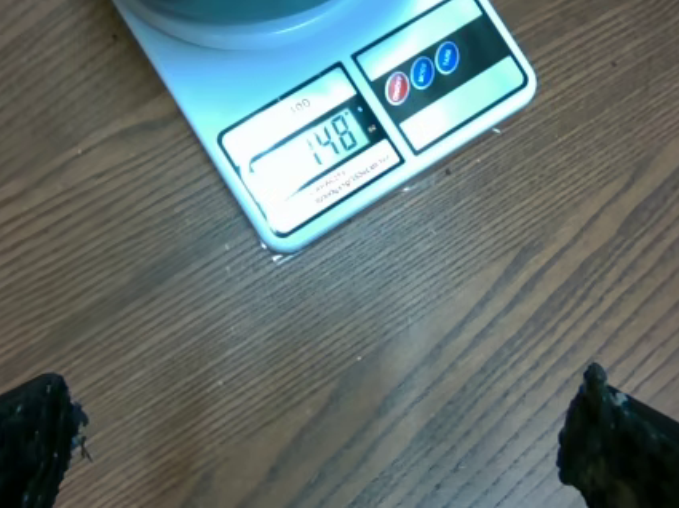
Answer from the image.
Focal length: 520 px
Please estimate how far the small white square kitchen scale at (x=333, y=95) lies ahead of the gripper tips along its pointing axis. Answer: 16.9 cm
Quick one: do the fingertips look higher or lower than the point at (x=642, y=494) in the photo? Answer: higher
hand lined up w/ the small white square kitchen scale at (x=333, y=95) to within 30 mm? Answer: yes
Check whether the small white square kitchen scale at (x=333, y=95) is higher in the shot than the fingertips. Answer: yes
